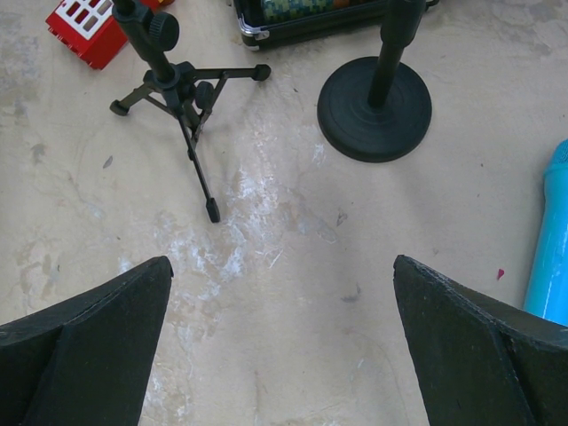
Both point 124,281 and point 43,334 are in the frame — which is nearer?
point 43,334

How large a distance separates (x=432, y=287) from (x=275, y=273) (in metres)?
0.24

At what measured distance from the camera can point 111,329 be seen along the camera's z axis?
0.302 ft

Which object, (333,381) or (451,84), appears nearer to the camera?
(333,381)

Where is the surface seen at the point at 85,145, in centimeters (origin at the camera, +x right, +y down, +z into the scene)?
(-20.3, -6.9, 39.4)

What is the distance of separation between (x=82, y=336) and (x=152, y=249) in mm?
295

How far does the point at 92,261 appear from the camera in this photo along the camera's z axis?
1.183 ft

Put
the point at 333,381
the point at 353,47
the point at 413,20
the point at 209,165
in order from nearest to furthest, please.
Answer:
1. the point at 413,20
2. the point at 333,381
3. the point at 209,165
4. the point at 353,47

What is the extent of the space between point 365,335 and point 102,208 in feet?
0.90

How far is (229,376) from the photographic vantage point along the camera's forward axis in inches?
12.85

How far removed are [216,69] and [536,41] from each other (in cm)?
32.7

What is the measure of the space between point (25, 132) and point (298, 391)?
1.237 ft

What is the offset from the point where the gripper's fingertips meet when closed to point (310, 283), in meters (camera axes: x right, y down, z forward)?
(0.025, 0.035, 0.195)

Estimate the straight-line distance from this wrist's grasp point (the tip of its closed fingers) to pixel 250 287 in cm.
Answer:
20.3

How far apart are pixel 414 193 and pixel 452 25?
19.2 centimetres

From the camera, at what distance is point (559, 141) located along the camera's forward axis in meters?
0.36

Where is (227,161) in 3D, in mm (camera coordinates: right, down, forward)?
(-55, -50, 379)

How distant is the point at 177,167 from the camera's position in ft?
1.25

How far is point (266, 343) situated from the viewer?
33.2cm

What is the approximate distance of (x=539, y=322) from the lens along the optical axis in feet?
0.28

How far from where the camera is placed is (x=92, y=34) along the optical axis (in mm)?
386

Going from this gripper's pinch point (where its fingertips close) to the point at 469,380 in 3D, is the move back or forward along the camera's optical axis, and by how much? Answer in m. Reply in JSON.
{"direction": "back", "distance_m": 0.056}

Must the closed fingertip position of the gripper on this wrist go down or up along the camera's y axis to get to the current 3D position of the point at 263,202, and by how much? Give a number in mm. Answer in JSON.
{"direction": "up", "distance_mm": 38}

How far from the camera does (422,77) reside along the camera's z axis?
39.0 centimetres

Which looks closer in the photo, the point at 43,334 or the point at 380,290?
the point at 43,334

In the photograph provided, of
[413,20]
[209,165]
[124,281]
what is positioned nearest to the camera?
[124,281]

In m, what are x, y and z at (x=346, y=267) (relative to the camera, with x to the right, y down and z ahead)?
(0.056, 0.049, 0.345)
